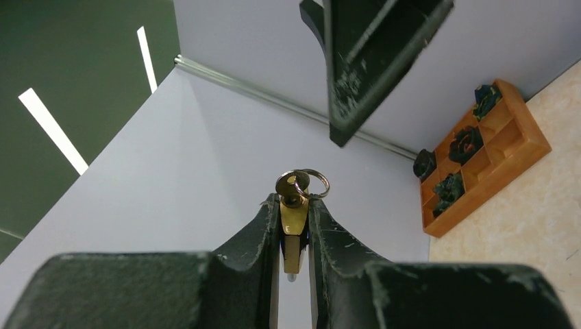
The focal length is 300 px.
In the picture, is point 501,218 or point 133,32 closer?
point 501,218

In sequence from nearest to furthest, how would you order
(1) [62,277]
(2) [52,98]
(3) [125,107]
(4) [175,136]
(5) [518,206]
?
(1) [62,277] → (5) [518,206] → (4) [175,136] → (2) [52,98] → (3) [125,107]

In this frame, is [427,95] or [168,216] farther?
[427,95]

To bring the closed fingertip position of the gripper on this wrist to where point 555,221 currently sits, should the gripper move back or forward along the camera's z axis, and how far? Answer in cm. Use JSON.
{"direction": "forward", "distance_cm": 33.9}

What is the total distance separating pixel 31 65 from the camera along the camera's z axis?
1.79m

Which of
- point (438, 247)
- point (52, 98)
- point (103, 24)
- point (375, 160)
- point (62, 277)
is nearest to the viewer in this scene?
point (62, 277)

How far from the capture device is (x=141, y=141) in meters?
0.82

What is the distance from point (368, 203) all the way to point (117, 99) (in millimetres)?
2339

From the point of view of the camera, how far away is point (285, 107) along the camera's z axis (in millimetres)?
998

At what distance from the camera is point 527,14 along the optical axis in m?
0.61

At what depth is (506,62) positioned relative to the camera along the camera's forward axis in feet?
2.28

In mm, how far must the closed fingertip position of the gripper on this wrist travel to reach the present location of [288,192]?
26

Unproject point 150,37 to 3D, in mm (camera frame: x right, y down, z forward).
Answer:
(-1221, -1071, 2472)

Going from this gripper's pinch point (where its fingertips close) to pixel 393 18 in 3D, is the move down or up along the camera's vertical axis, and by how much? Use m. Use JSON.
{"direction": "up", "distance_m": 0.093}

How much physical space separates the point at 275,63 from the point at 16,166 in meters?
2.04

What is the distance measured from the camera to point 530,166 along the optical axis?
0.58m

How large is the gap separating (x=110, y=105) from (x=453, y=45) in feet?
8.20

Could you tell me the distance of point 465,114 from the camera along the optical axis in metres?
0.83

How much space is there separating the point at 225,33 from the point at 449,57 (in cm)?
62.9

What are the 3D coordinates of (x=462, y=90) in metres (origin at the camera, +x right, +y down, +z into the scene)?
(0.444, -0.198, 0.782)

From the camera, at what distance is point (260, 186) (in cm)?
83.1

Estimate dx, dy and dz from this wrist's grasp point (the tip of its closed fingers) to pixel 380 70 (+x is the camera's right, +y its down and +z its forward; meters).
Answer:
(0.043, -0.067, 0.000)

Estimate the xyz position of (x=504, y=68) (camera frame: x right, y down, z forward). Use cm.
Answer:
(50.6, -23.1, 70.8)

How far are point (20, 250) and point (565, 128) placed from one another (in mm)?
1112

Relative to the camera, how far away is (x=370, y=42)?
151 millimetres

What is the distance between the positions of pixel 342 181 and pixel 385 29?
76.9cm

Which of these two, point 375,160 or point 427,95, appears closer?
point 427,95
